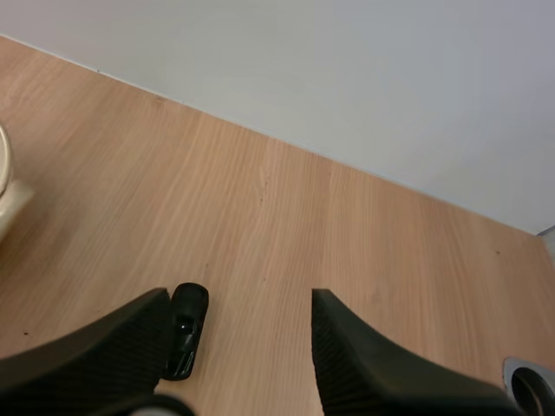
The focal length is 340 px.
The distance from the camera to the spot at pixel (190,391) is 233 mm.
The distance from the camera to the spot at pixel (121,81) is 375 mm.
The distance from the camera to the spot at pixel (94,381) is 78 mm.
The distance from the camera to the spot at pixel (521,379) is 329 mm.
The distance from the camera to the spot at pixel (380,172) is 424 mm.
